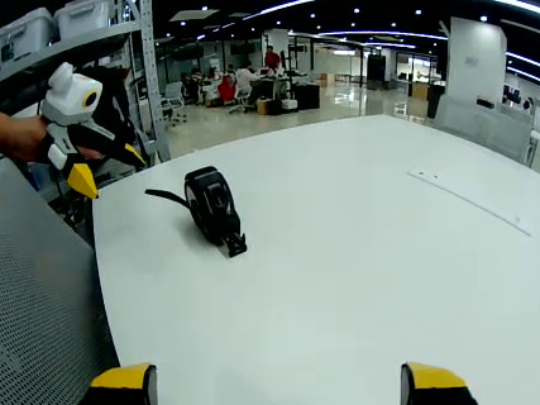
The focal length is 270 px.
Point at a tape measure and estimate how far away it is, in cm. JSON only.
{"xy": [214, 206], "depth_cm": 31.5}
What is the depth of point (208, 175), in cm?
31.6
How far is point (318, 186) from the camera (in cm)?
45.2
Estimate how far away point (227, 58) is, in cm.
500.0
